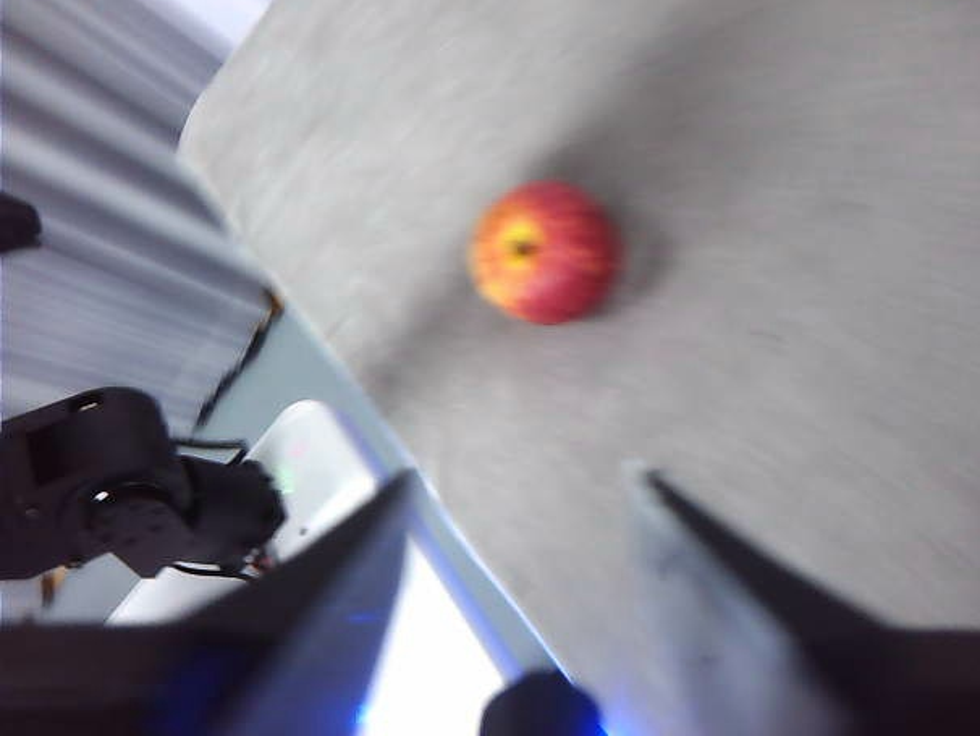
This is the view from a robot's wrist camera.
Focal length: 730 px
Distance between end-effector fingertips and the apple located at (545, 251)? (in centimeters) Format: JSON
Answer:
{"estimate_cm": 23.2}
